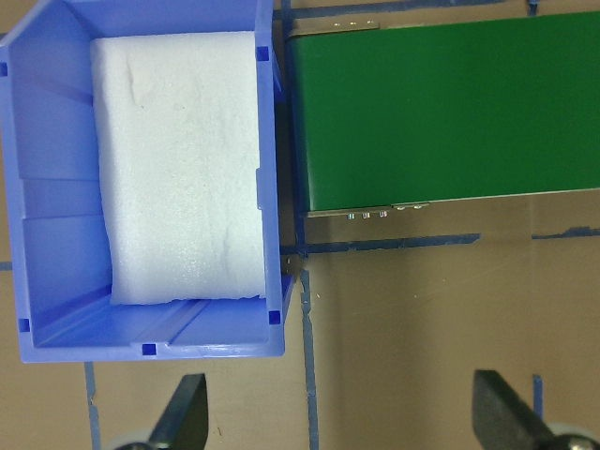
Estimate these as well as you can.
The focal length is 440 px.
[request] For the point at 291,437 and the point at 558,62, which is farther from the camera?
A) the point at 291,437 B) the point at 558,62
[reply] A
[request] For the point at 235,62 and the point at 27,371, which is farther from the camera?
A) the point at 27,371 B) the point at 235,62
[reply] A
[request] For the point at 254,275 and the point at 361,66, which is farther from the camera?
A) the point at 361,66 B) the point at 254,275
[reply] B
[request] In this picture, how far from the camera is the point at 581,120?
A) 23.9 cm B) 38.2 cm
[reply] B
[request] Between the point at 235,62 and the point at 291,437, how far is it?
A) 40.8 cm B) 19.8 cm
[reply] A
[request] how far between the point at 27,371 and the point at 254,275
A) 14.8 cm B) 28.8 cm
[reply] B
